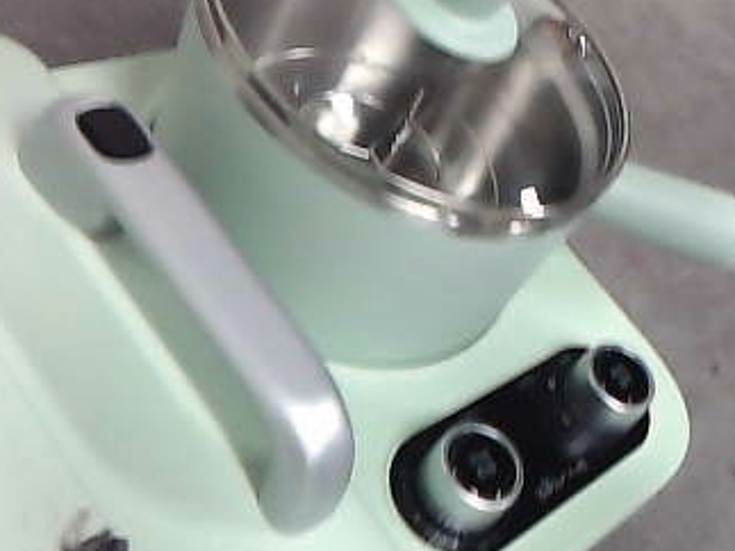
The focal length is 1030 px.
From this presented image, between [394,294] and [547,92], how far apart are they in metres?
0.102

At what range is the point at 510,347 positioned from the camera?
0.413 m

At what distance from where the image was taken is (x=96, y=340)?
30.7 cm

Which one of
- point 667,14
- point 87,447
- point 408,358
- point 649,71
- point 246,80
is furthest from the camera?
point 667,14

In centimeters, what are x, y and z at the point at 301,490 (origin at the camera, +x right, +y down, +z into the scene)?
(-1.8, 5.8, 27.9)

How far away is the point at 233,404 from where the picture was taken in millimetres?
297

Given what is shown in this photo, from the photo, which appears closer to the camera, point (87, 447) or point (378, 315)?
point (87, 447)

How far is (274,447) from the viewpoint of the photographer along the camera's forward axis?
0.907 ft

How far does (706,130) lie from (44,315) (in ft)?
1.646

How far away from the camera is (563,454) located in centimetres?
38.6

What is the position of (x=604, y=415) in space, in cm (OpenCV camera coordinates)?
(9.2, 5.4, 39.2)

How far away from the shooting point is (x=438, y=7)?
0.337 m

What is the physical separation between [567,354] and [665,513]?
0.351ft

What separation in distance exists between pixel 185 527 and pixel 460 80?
0.179 m

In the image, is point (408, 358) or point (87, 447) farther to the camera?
point (408, 358)

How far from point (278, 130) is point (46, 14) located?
24.4cm

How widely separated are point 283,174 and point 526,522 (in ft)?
0.489

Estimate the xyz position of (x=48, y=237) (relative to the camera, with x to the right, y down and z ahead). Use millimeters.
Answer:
(-94, -11, 324)

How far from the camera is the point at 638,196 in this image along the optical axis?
1.347ft

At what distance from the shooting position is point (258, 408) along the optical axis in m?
0.277

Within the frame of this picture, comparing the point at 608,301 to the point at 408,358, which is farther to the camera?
the point at 608,301

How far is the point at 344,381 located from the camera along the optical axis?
37.3 cm

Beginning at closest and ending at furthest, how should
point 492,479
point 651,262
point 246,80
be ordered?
point 246,80, point 492,479, point 651,262
